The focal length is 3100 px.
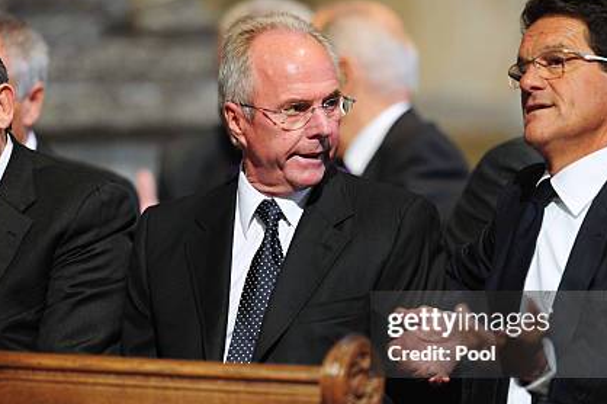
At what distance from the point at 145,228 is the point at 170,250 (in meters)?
0.14

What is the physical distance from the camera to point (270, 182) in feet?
26.4

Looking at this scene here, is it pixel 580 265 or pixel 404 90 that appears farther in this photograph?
pixel 404 90

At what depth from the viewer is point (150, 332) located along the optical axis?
7.99 meters

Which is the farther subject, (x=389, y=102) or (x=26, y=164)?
(x=389, y=102)

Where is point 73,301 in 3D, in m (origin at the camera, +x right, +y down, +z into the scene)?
(-0.60, 0.26, 8.13)

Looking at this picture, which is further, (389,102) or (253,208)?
(389,102)

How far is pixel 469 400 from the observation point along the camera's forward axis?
291 inches

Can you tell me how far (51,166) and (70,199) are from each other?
290 millimetres

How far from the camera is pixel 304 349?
25.0ft

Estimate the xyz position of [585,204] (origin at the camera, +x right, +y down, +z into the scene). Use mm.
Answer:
(664, 5, 7294)

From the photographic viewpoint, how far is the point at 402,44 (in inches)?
496

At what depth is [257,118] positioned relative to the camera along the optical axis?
8.05 m

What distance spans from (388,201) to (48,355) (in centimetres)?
172

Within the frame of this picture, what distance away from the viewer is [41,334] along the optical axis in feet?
26.6

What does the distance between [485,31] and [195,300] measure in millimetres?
8600

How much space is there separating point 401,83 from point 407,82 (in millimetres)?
92

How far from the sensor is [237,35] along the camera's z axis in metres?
8.27

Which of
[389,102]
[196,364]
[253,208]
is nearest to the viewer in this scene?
[196,364]

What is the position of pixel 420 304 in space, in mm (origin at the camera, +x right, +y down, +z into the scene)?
(291, 255, 7726)

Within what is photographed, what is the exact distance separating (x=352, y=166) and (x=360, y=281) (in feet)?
15.3

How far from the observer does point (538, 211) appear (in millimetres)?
7448

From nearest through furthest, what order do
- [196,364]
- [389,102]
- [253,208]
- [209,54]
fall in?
[196,364] → [253,208] → [389,102] → [209,54]
